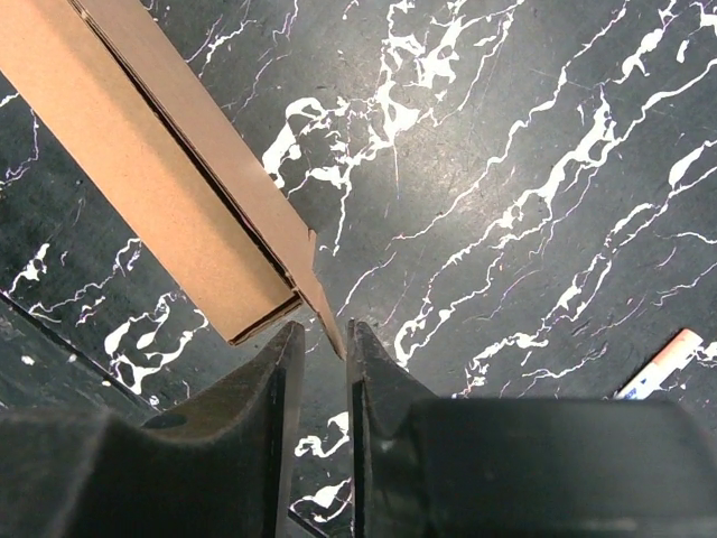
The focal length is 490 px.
Q: Depth reading at the plain brown thin-cardboard paper box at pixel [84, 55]?
A: 5.6 inches
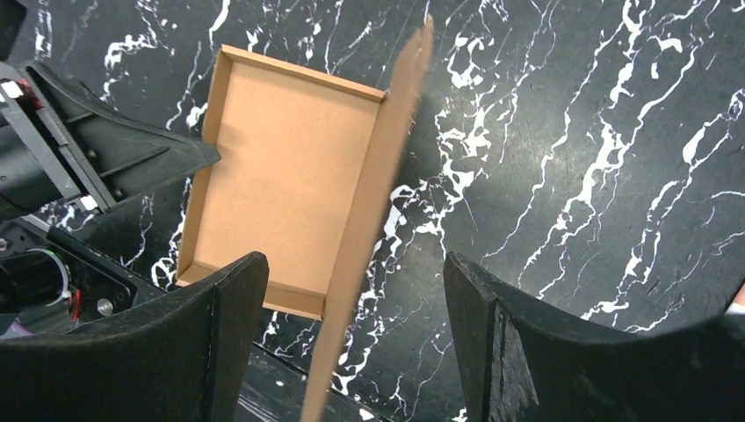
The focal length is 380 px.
Q: Depth reading at the plain brown thin-cardboard paper box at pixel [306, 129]?
A: 12.6 inches
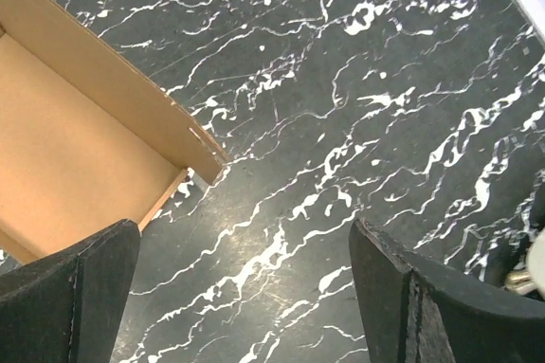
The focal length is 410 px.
Q: Depth reading at the plain brown thin-cardboard paper box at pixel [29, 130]?
A: 13.5 inches
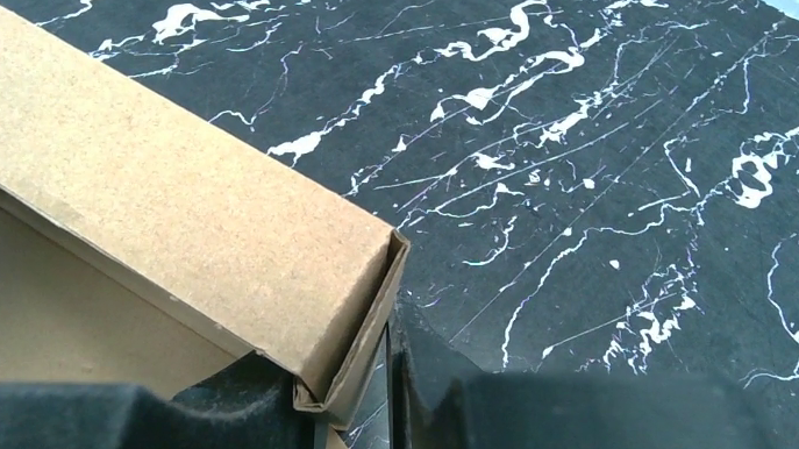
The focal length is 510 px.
Q: Depth reading at the plain brown thin-cardboard paper box at pixel [222, 235]?
A: 3.7 inches
